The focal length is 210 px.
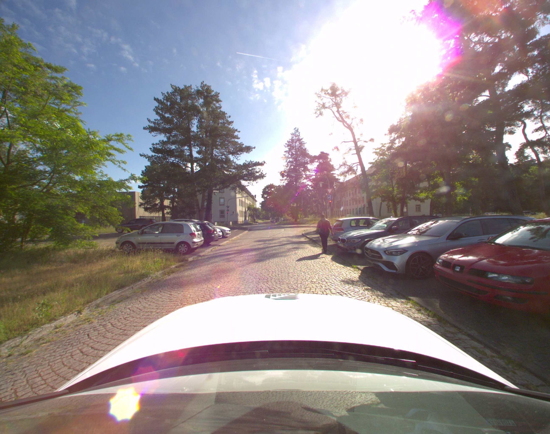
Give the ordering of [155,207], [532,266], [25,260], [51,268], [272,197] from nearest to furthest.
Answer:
[532,266] < [51,268] < [25,260] < [155,207] < [272,197]

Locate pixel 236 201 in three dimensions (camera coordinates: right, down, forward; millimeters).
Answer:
(-12013, -4041, 58387)

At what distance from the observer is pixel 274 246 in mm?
11160

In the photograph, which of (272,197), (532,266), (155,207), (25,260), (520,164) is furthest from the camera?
(272,197)

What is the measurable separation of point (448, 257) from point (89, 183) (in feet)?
41.5

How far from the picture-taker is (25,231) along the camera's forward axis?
810 cm

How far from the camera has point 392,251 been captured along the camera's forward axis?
5.20 meters

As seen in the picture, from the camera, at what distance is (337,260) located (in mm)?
7400

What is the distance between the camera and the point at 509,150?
1034 cm

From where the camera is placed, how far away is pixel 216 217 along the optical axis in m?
58.2

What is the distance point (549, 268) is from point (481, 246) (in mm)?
999

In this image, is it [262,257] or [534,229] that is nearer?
[534,229]

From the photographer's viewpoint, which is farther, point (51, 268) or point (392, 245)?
point (51, 268)

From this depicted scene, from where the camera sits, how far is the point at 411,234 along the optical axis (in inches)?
234

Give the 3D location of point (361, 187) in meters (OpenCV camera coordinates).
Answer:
(10.37, -3.49, 25.74)

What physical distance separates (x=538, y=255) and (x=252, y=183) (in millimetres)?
30116

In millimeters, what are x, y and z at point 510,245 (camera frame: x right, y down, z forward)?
(4008, 505, 3567)

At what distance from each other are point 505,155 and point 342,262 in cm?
1040

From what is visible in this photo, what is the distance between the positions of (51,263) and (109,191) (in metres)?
3.06

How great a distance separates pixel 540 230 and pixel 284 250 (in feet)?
24.6

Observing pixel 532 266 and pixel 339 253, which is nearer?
pixel 532 266

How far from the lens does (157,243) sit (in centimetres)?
936

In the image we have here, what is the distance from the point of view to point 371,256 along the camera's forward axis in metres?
5.75
